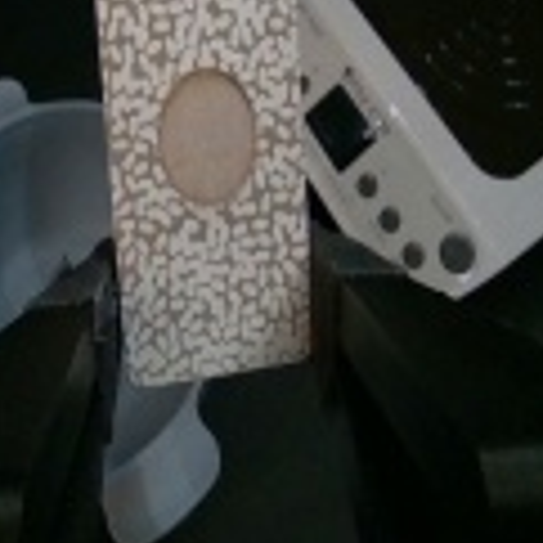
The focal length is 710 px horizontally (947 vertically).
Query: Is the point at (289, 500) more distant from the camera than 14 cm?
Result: Yes.
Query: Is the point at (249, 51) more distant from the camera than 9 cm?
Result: Yes.
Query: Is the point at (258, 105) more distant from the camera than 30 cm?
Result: No.
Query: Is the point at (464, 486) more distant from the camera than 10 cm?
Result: No.
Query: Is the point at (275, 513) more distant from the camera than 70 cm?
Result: No.
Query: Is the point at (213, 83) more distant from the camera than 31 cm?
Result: No.
